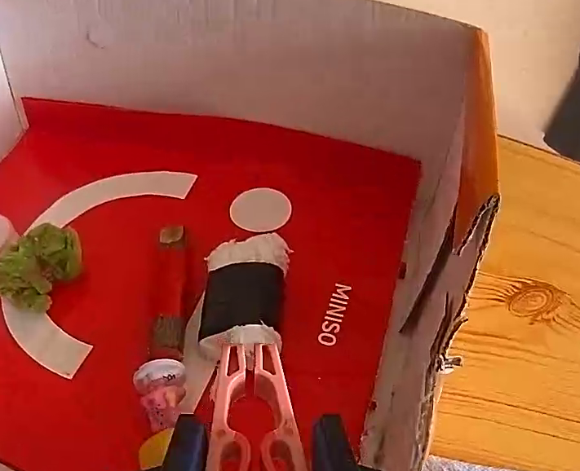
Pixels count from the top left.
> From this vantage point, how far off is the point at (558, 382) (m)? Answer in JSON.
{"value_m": 0.214}
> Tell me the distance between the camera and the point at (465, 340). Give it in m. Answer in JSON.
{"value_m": 0.230}
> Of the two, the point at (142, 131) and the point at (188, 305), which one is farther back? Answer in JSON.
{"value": "point at (142, 131)"}
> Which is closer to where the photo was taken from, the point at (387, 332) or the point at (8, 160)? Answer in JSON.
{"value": "point at (387, 332)"}
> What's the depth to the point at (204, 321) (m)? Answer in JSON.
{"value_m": 0.210}
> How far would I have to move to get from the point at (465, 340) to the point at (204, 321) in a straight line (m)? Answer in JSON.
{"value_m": 0.123}
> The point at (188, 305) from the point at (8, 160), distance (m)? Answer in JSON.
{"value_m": 0.186}
